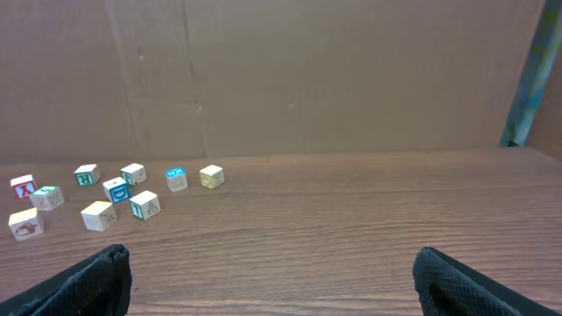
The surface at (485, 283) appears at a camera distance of three inches.
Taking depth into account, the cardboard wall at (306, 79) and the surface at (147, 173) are fifteen inches apart.
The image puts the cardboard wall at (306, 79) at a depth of twenty-two inches.
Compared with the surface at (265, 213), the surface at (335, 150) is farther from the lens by eight inches.
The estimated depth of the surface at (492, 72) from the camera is twenty-two inches.
